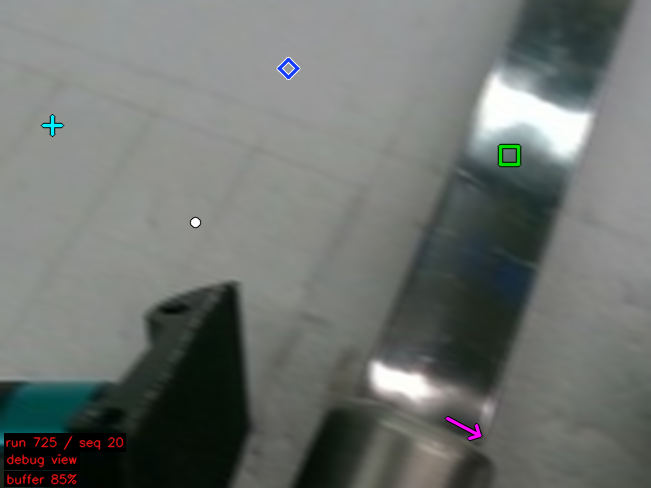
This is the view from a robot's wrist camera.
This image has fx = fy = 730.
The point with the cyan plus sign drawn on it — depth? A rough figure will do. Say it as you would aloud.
Thirteen centimetres
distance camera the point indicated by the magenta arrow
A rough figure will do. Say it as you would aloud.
Nine centimetres
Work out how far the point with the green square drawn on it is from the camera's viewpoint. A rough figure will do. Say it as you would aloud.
Eleven centimetres
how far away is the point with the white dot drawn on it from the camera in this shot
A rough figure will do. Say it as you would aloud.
Twelve centimetres
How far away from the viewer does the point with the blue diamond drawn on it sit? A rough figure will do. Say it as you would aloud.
Thirteen centimetres
